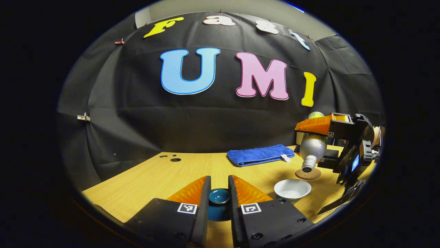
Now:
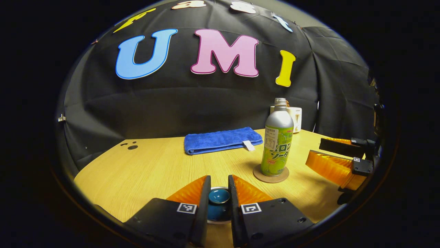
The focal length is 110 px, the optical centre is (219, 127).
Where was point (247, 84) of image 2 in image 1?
[279, 106]
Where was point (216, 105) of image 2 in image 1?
[255, 125]
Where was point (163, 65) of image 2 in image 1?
[211, 85]
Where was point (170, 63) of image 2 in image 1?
[217, 84]
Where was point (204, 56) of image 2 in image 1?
[246, 80]
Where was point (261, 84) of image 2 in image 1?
[290, 105]
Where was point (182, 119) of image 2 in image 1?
[225, 136]
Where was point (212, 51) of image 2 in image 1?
[252, 76]
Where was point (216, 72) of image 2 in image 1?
[256, 95]
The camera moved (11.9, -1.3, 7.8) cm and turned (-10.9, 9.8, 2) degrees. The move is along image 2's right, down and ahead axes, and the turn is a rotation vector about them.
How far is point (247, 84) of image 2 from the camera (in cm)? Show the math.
In image 1: (279, 106)
Lens distortion: too large to triangulate
Estimated depth ≈ 55.3 cm
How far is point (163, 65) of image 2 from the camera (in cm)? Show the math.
In image 1: (211, 85)
Lens distortion: too large to triangulate
Estimated depth ≈ 38.5 cm
